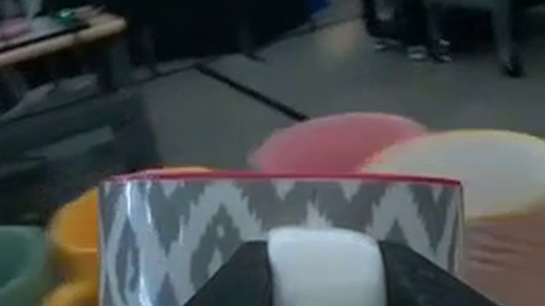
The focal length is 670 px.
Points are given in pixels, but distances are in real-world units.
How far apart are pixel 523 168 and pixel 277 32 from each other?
16.465 ft

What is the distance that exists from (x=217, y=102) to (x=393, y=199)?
13.265 feet

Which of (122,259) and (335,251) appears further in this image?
(122,259)

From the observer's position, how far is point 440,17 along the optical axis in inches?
153.01

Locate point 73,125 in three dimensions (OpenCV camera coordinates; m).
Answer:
(-0.869, -0.121, 2.909)

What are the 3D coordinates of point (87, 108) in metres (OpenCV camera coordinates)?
(-0.809, -0.194, 2.921)

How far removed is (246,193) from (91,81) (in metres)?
3.235

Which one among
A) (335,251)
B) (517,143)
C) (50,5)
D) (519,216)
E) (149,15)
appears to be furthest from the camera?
(149,15)

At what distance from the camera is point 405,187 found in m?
0.113

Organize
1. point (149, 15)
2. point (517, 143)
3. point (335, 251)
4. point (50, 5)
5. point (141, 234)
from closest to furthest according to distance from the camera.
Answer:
point (335, 251) → point (141, 234) → point (517, 143) → point (50, 5) → point (149, 15)

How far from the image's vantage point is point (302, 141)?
38.2 cm

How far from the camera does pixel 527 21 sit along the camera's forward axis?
4.100m

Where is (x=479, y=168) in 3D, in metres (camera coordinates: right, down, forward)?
(0.093, 0.007, 0.301)

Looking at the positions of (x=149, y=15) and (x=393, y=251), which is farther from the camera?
(x=149, y=15)

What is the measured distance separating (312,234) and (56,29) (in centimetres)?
271.2

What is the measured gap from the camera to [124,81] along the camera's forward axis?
9.430 ft

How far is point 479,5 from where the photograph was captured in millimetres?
3623

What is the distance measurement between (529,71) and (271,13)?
2.187 meters

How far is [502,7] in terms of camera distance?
3.483 meters

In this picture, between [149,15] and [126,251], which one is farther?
[149,15]

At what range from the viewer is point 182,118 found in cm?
395.2

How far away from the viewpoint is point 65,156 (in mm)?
3276

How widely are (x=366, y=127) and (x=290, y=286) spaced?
0.984ft
